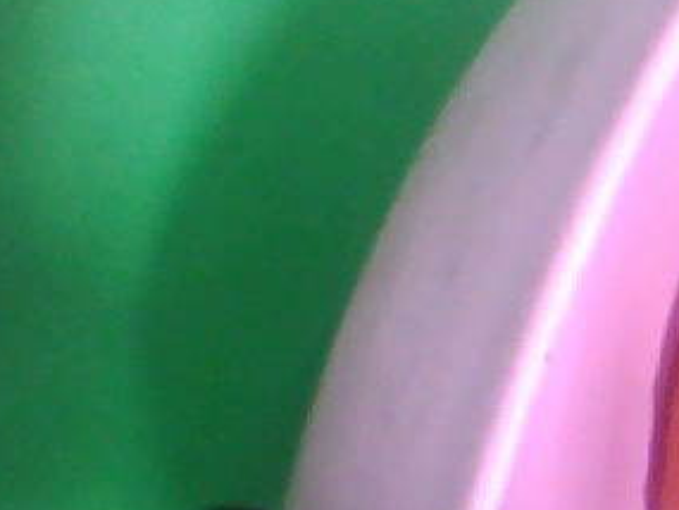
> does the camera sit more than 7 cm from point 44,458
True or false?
true
